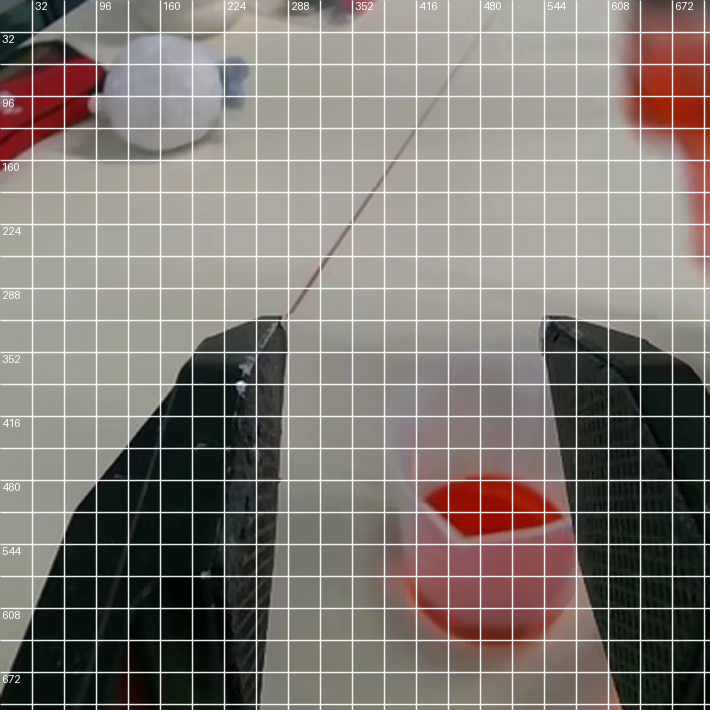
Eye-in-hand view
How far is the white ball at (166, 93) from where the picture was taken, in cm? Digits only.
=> 50.6
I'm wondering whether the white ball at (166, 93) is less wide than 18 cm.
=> Yes
